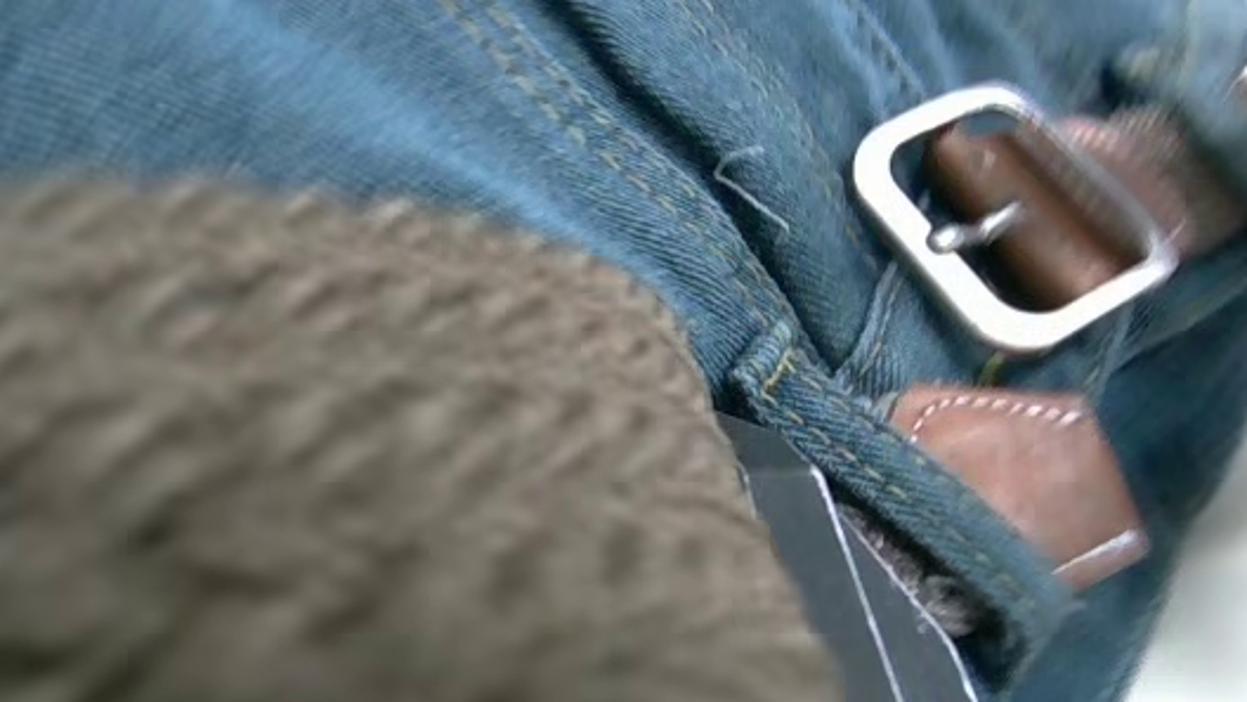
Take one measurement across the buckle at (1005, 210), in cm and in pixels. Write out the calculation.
Physical size ≈ 4.9 cm
Opposite edges: (916, 108), (1099, 319)
Size in pixels = √((1099 - 916)² + (319 - 108)²) = 279 px
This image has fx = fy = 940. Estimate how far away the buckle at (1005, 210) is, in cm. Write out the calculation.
Depth = focal length · physical size / size in pixels = 940 · 4.9 / 279 = 16.5 cm
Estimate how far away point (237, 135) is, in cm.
8.6
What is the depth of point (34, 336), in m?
0.064
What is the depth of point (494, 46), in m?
0.112
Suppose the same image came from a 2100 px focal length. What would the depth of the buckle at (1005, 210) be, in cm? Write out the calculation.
Depth = focal length · physical size / size in pixels = 2100 · 4.9 / 279 = 36.9 cm
